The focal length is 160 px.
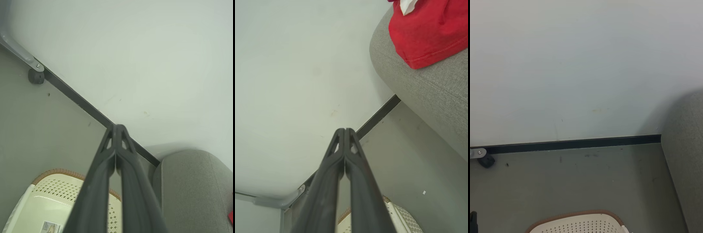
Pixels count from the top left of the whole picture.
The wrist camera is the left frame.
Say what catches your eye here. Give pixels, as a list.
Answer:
- paper label (51, 227)

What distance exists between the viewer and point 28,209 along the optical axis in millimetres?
377

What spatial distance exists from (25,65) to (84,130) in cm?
34.9

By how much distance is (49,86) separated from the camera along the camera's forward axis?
0.662m

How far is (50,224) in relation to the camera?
1.306 ft

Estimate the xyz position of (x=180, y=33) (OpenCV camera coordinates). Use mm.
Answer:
(191, -247, 471)

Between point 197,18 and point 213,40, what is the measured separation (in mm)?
80

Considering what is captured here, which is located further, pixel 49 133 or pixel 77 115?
pixel 77 115

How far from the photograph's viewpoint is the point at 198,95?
22.71 inches

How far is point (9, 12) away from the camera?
20.64 inches

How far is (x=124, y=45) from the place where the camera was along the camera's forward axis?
52.4cm

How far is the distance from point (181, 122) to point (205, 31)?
1.144ft

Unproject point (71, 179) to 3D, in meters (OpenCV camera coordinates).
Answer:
(-0.116, 0.162, 0.395)

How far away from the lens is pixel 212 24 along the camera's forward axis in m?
0.438

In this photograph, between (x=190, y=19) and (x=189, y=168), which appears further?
(x=189, y=168)

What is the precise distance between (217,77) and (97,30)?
16.74 inches

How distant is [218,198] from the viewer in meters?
0.505

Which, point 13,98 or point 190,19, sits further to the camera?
point 13,98
